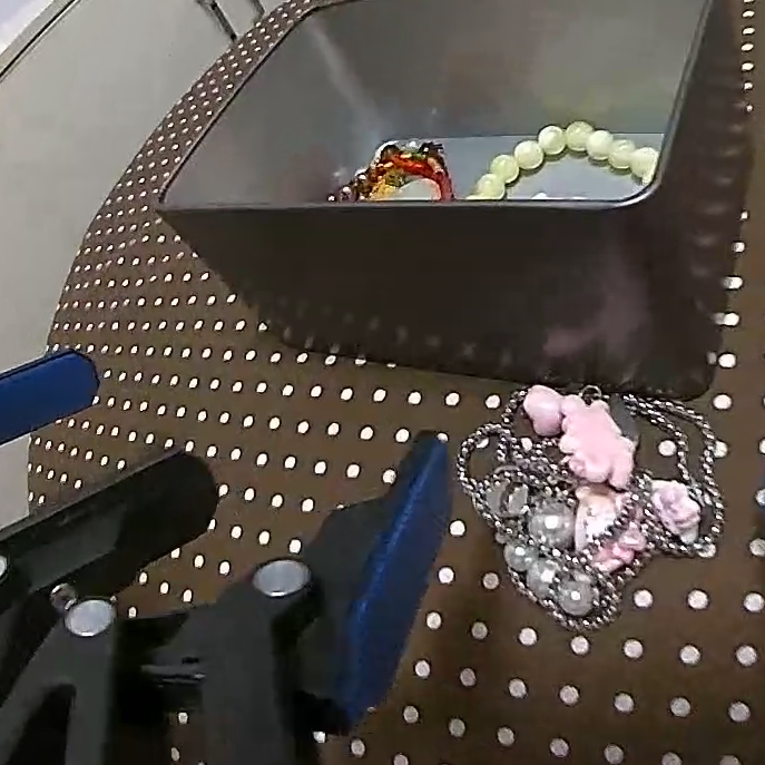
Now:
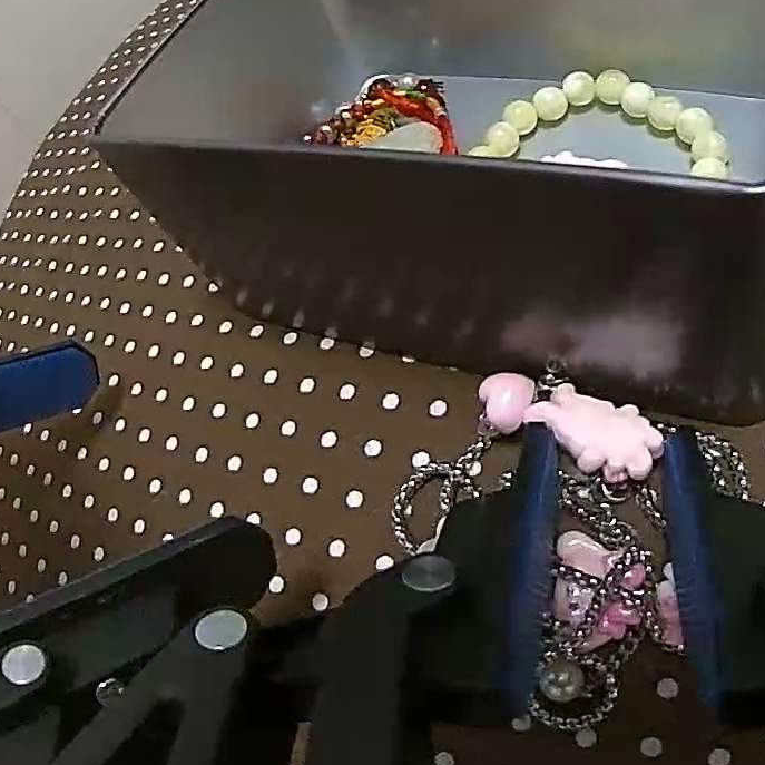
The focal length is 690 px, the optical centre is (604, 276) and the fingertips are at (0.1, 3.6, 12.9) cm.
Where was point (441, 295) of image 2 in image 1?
[445, 317]
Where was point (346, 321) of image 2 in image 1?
[374, 344]
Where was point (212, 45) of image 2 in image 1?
[247, 125]
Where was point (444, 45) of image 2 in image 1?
[442, 112]
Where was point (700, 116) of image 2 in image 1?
[649, 154]
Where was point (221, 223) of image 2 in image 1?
[267, 272]
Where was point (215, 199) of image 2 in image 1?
[260, 253]
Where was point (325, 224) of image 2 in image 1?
[348, 263]
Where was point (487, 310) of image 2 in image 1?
[480, 325]
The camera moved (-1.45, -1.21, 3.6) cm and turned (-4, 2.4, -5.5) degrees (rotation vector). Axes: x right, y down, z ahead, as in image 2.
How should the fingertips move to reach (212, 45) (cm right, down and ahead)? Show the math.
Match in image 1: (247, 125)
Lens distortion: too large to triangulate
Depth by eye ≈ 14.5 cm
Right of the camera ≈ -9.8 cm
Down from the camera ≈ -5.8 cm
Offset = (right, down, depth) - fingertips = (-9.8, -5.8, 14.5) - (0.1, 3.6, 12.9) = (-9.9, -9.4, 1.6) cm
Between the fingers? no
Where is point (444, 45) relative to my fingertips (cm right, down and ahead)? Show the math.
Match in image 1: (442, 112)
Lens distortion: too large to triangulate
Depth by eye ≈ 19.2 cm
Right of the camera ≈ -4.7 cm
Down from the camera ≈ -6.9 cm
Offset = (right, down, depth) - fingertips = (-4.7, -6.9, 19.2) - (0.1, 3.6, 12.9) = (-4.8, -10.5, 6.3) cm
Between the fingers? no
